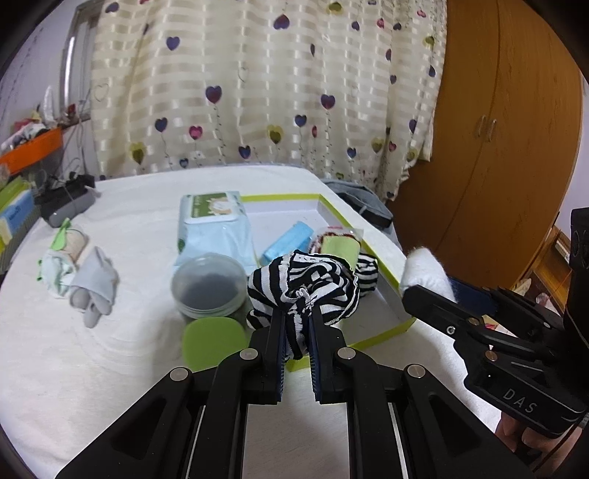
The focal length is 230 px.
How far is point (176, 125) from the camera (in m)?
0.552
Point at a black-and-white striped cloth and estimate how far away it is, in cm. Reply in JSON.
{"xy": [297, 282], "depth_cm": 11.9}
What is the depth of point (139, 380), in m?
0.148
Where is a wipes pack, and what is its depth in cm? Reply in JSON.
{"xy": [213, 223], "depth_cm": 23.6}
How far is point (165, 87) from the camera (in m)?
0.456
